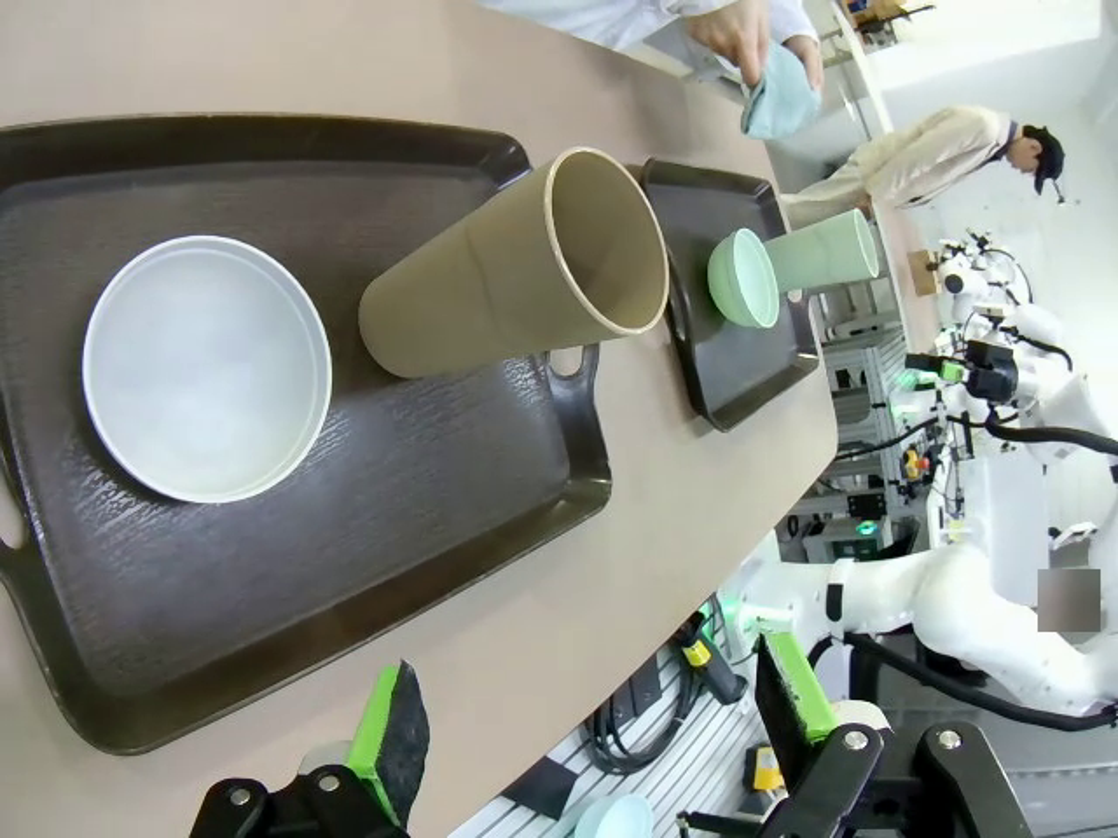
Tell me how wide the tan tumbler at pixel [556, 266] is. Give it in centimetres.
7.9
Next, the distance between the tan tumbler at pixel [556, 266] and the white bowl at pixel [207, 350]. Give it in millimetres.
176
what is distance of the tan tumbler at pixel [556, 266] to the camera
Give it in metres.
0.260
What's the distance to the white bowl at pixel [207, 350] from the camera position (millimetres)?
281
